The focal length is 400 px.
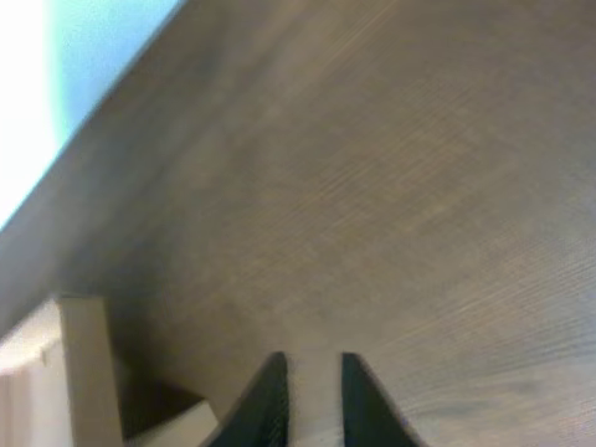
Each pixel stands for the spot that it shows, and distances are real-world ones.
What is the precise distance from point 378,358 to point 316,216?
0.12m

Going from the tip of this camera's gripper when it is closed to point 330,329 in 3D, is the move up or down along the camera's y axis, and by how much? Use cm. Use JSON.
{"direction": "down", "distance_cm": 5.3}

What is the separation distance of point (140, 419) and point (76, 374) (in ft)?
0.48

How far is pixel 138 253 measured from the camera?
1.401 ft

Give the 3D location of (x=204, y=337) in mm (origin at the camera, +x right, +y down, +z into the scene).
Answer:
(-91, 110, 395)

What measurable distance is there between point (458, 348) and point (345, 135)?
0.18 metres

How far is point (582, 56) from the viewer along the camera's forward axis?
0.23 meters

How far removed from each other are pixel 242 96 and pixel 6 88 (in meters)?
0.21

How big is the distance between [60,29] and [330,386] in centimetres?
37.0

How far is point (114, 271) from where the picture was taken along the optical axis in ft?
1.46

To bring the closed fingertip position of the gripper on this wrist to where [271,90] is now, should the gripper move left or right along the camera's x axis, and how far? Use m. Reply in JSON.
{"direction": "left", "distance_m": 0.026}

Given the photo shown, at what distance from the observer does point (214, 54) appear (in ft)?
1.18

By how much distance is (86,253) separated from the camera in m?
0.47

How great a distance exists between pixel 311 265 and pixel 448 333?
118 mm

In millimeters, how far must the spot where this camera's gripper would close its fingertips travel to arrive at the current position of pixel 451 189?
217

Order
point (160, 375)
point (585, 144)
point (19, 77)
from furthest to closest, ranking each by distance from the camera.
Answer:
point (160, 375) > point (19, 77) > point (585, 144)

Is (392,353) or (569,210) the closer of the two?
(569,210)

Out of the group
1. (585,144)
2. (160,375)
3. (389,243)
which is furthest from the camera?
(160,375)

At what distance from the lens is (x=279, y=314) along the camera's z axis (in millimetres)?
352

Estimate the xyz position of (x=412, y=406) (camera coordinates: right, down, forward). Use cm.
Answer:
(8.8, 14.1, 30.5)

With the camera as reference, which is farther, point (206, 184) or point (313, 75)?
point (206, 184)

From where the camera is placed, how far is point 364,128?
0.990ft

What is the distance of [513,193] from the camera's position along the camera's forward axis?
259 mm

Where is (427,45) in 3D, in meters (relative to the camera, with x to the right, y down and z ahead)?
(0.091, -0.124, 0.275)

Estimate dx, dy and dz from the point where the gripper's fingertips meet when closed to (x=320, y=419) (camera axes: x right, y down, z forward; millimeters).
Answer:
(16, 133, 249)

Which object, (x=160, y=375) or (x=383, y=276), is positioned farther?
(x=160, y=375)

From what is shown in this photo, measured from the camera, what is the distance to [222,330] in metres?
0.38
